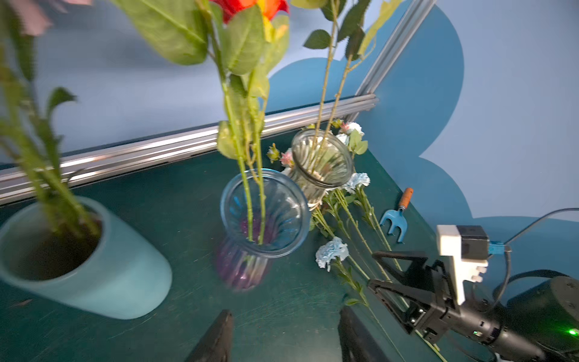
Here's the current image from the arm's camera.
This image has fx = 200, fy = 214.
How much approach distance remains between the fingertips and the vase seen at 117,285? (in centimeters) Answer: Still 7.4 centimeters.
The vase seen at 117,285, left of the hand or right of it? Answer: Confirmed: left.
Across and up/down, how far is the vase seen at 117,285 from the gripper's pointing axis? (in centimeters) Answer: The gripper should go 16.1 centimeters left and 7.2 centimeters down.
